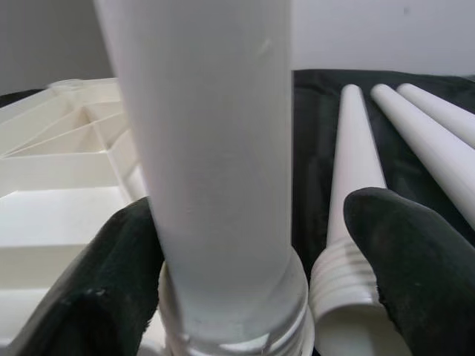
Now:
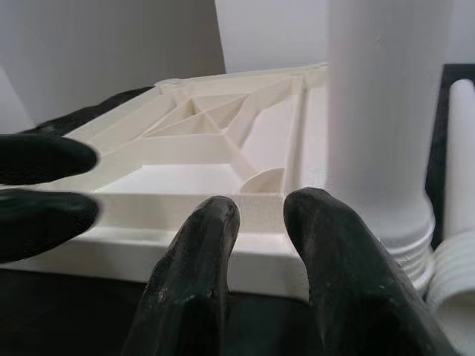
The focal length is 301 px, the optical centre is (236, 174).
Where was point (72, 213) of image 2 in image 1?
out of view
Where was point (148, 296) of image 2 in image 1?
on the gripper
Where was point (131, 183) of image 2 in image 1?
out of view
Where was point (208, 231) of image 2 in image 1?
on the gripper
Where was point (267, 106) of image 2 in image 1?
hidden
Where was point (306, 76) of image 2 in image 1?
hidden
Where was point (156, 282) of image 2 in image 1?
on the gripper
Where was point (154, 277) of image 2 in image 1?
on the gripper
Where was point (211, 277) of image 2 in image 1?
on the gripper
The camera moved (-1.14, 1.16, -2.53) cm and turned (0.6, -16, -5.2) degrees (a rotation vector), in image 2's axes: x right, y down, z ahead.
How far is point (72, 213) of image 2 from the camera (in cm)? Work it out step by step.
Same point in image 1: out of view, so can't triangulate
Estimated depth ≈ 11.6 cm
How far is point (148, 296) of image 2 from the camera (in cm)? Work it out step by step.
Same point in image 1: it moves with the camera, so can't triangulate
Estimated depth ≈ 6.1 cm
